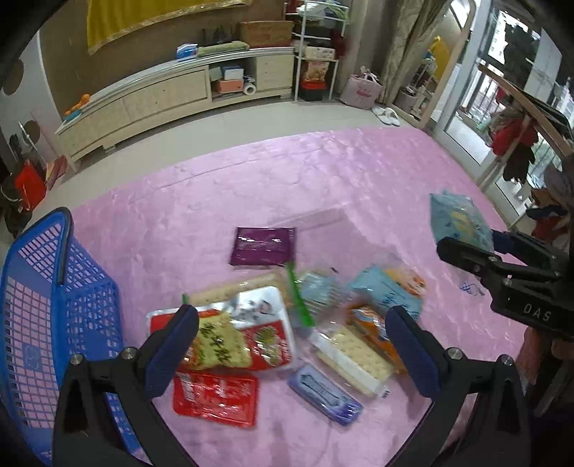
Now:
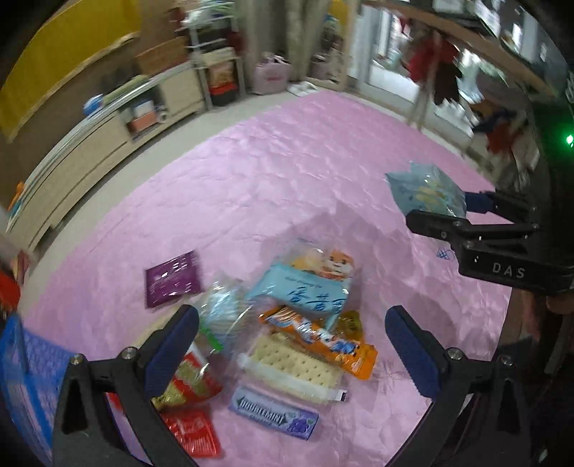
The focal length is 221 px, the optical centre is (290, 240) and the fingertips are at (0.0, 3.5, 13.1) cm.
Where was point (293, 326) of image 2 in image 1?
[375, 323]
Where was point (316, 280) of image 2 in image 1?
[403, 292]
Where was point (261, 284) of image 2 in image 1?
[359, 280]
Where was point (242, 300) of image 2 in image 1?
[335, 288]
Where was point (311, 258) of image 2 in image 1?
[401, 273]
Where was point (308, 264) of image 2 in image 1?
[399, 278]
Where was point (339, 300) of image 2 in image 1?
[415, 312]
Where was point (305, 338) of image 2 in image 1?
[381, 336]
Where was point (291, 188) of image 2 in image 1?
[387, 210]
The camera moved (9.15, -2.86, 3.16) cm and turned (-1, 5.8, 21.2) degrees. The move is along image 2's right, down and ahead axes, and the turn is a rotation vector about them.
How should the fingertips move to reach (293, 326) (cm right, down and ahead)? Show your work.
In image 1: (375, 323)
Lens distortion: too large to triangulate
Depth by eye ≈ 18.7 cm
Right of the camera ≈ 0.3 cm
Down from the camera ≈ 7.7 cm
From the fingertips = (right, down, depth) − fingertips = (0.3, 7.7, 18.7) − (0.0, 3.5, 13.1) = (0.3, 4.2, 5.6) cm
Between the fingers? no
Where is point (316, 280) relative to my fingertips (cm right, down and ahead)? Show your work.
In image 1: (403, 292)
Lens distortion: too large to triangulate
Depth by eye ≈ 20.7 cm
Right of the camera ≈ 2.6 cm
Down from the camera ≈ 3.8 cm
From the fingertips = (right, down, depth) − fingertips = (2.6, 3.8, 20.7) − (0.0, 3.5, 13.1) = (2.6, 0.3, 7.6) cm
Between the fingers? no
